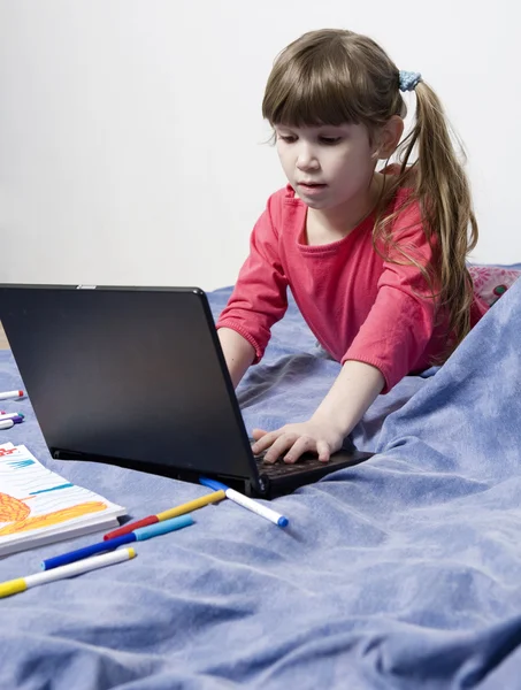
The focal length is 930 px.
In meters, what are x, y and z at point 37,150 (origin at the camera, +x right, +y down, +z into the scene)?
(-0.80, -0.69, 3.32)

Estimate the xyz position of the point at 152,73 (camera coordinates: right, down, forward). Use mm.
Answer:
(-347, -873, 2992)

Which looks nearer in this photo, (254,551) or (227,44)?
(254,551)

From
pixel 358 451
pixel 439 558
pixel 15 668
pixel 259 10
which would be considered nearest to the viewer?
pixel 15 668

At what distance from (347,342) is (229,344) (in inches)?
7.8

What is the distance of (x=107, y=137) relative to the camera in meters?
3.15

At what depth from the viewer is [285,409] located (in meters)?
1.32

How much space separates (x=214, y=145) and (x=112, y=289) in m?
2.14

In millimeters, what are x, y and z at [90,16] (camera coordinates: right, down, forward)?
(-562, -1084, 3078)

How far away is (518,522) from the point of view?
2.73 feet

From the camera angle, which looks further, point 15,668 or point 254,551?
point 254,551

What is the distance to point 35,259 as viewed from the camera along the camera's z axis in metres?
3.42

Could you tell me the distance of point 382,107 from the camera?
4.17ft

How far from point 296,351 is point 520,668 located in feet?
3.66

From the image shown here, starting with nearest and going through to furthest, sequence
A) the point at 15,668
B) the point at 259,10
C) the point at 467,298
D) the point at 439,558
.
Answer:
the point at 15,668, the point at 439,558, the point at 467,298, the point at 259,10

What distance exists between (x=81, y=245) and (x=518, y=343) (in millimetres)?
2446

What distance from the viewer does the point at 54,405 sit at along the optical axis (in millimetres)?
1076

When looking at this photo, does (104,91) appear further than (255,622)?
Yes

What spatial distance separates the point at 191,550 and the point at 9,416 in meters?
0.57

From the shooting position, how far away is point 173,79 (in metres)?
2.96

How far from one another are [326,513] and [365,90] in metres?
0.60

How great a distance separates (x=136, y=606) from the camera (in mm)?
707

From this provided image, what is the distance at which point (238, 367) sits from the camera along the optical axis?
1.44m
